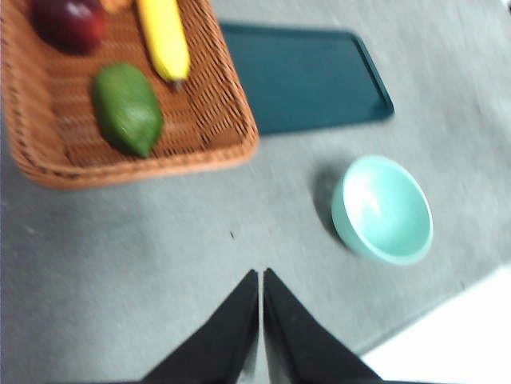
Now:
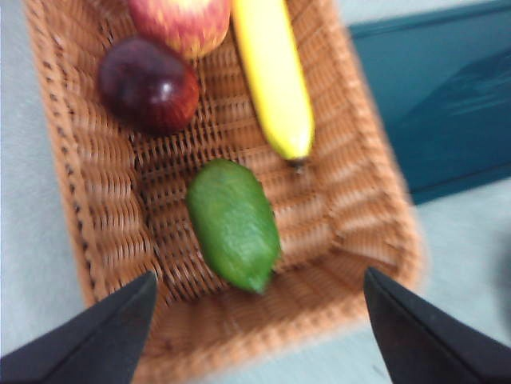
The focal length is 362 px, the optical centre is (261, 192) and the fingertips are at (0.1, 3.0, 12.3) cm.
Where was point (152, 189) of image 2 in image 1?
[60, 90]
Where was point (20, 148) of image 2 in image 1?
out of view
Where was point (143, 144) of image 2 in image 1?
[56, 59]
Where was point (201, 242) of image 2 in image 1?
[102, 110]
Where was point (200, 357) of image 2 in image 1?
[95, 170]
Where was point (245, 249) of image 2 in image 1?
[136, 114]
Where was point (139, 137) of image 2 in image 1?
[53, 54]
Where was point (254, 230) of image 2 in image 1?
[143, 104]
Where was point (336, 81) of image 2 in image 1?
[206, 32]
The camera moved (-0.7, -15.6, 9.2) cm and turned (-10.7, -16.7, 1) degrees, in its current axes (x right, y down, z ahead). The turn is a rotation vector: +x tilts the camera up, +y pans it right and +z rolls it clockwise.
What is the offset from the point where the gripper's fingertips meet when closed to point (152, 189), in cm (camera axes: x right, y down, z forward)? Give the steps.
In image 1: (60, 90)
Lens distortion: small
Without the rotation = (60, 90) rotated by (10.7, 16.7, -1) degrees = (171, 31)
Parallax in y = 31 - 189 = -158 px
Pixels from centre = 31 - 192 = -161 px
Depth = (focal length * move down - pixels from centre * move ahead) / parallax = (362 * (-15.6) - (-161) * 9.2) / (-158) = (-5647.2 - (-1481.2)) / (-158) = -4166 / (-158) = 26.4 cm
Right of the camera = (x - centre x) * depth / focal length = (152 - 261) * 26.4 / 362 = -7.9 cm
Down from the camera = (y - centre y) * depth / focal length = (189 - 192) * 26.4 / 362 = -0.2 cm
Offset = (right, down, depth) - fingertips = (-7.9, -0.2, 26.4) - (0.1, 3.0, 12.3) = (-8.0, -3.2, 14.1) cm
Would closing now pinch that exact spot? no
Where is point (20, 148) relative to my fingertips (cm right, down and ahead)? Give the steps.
In image 1: out of view, so can't triangulate
Estimated depth: about 27.1 cm
Right of the camera = (x - centre x) * depth / focal length = (20 - 261) * 27.1 / 362 = -18.0 cm
Down from the camera = (y - centre y) * depth / focal length = (148 - 192) * 27.1 / 362 = -3.3 cm
Offset = (right, down, depth) - fingertips = (-18.0, -3.3, 27.1) - (0.1, 3.0, 12.3) = (-18.1, -6.3, 14.8) cm
Would closing now pinch that exact spot? no
